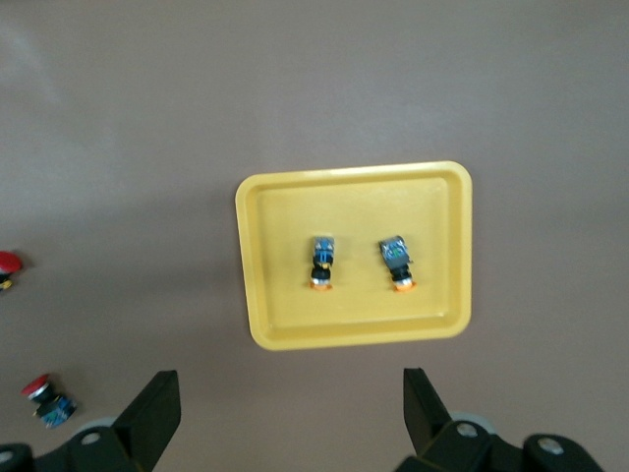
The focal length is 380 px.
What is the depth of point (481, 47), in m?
0.523
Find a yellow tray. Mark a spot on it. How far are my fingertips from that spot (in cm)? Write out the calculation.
Where the fingertips would meet: at (291, 376), depth ≈ 16.4 cm
Yellow tray: at (354, 174), depth ≈ 53.5 cm
Ahead = object depth − fingertip depth = 53.5 − 16.4 = 37.1 cm
Right of the fingertips ≈ 6.3 cm
Down from the fingertips ≈ -14.8 cm
Straight-line distance = √(ahead² + right² + down²) = √(37.1² + 6.3² + (-14.8)²) = 40.4 cm
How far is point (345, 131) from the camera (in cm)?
54.4
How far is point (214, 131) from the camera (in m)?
0.543
